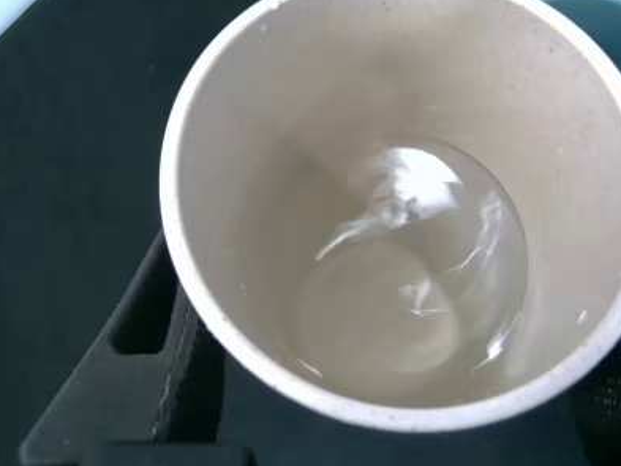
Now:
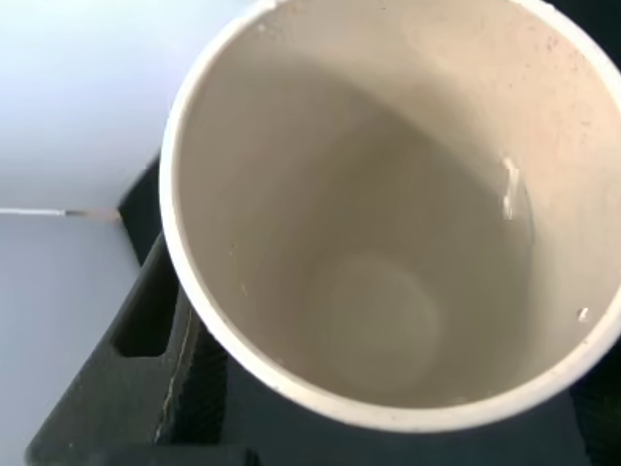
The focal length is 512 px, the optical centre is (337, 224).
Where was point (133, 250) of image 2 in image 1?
out of view
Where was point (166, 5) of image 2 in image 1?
out of view
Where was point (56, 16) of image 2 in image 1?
out of view
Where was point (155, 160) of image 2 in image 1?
out of view
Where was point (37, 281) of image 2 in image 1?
out of view
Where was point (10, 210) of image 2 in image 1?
out of view
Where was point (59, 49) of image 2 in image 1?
out of view
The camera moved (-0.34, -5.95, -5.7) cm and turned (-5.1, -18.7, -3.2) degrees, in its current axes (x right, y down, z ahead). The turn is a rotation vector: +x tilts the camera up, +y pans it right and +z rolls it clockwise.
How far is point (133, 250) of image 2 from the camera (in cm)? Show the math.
Same point in image 1: out of view, so can't triangulate
Estimated depth ≈ 56.0 cm
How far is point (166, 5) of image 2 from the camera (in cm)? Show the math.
Same point in image 1: out of view, so can't triangulate
Estimated depth ≈ 40.3 cm
